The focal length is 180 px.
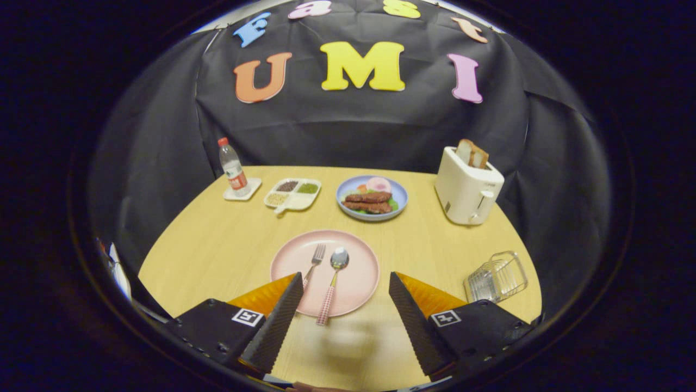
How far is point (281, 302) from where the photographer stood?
3.33 inches

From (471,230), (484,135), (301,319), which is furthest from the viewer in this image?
(484,135)

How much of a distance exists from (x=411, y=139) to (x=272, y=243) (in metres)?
0.703

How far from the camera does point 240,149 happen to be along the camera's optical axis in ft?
2.541

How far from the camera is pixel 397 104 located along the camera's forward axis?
61.3 cm

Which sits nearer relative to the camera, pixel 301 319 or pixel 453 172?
pixel 301 319

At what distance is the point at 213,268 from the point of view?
27.3cm

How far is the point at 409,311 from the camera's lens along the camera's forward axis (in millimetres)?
84

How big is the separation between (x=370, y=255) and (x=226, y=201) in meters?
0.518

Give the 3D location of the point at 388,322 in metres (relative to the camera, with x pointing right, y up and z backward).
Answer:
(0.060, -0.234, -0.217)

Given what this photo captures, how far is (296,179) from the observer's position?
0.588 metres

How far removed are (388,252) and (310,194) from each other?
29.2cm

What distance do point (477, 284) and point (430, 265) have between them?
0.393ft

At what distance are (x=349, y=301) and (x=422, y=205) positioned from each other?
376mm

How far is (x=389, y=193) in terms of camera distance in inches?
19.32

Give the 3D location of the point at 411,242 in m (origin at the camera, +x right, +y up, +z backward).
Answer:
(0.137, -0.114, -0.380)

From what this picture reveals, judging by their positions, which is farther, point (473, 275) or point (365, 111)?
point (365, 111)

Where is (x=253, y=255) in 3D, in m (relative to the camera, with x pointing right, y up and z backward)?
(-0.223, -0.143, -0.327)

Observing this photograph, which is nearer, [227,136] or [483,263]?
[483,263]

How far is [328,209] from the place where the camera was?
0.481 meters

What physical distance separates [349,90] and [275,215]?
62.0cm

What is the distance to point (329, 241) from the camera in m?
0.370

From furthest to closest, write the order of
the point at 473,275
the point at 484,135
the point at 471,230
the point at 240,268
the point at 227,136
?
the point at 227,136 > the point at 484,135 > the point at 471,230 > the point at 240,268 > the point at 473,275
